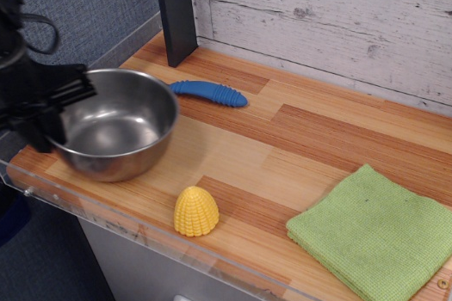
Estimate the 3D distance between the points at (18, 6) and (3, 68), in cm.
4.6
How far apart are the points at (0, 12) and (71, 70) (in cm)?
7.5
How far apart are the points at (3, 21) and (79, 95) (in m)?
0.091
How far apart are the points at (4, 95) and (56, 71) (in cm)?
4.4
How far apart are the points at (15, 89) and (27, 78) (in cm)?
1.3
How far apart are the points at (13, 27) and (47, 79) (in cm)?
5.9
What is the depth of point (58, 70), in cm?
41.5
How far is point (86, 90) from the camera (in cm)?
42.9
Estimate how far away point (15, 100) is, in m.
0.393
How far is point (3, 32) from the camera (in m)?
0.348
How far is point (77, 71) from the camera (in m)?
0.413
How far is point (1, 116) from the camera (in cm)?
41.3
